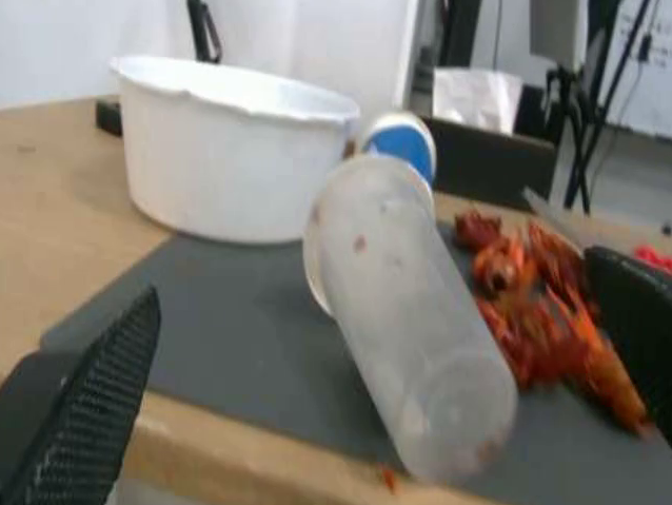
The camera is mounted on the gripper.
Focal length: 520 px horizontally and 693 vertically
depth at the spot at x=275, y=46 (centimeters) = 84
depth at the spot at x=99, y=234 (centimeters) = 40
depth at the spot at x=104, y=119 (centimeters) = 66
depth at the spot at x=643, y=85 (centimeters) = 242
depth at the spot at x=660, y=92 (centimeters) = 242
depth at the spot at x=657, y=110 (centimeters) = 244
